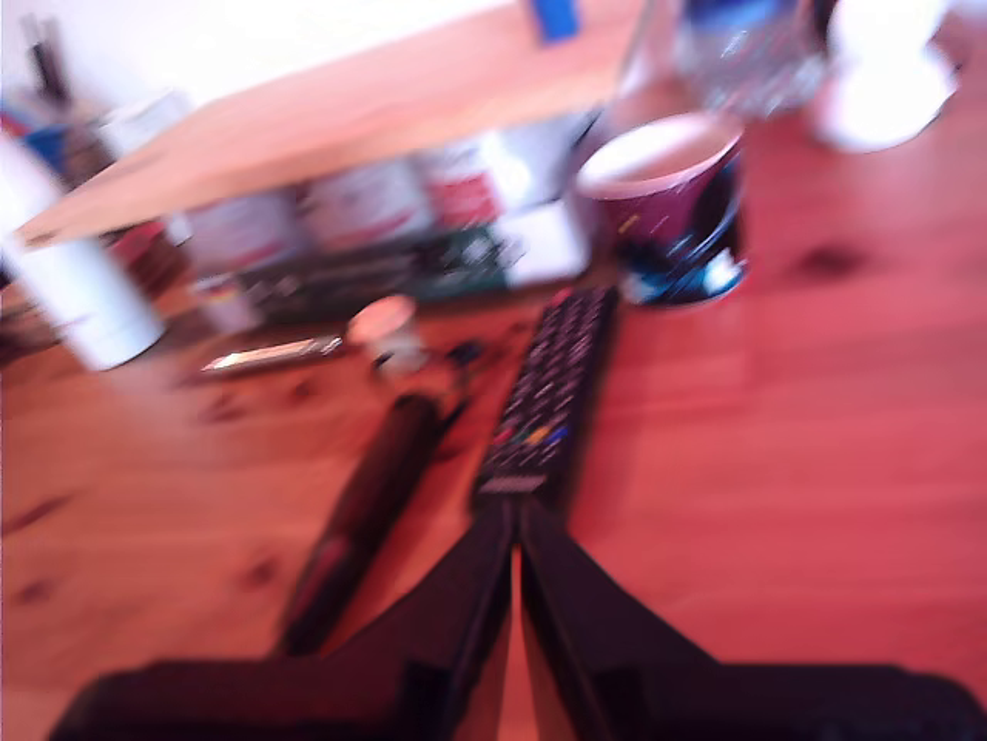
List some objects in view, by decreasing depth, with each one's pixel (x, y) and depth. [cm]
blue plastic object: [50, 142], 77.5 cm
white bottle: [97, 312], 60.2 cm
clear plastic bottle: [747, 57], 56.8 cm
white jar: [264, 229], 52.2 cm
silver metal tool: [262, 358], 51.4 cm
white jar: [349, 209], 48.4 cm
white rounded figurine: [887, 82], 46.6 cm
white jar: [485, 178], 44.3 cm
wooden board: [491, 70], 42.4 cm
dark patterned mug: [666, 190], 35.6 cm
black remote control: [529, 453], 31.5 cm

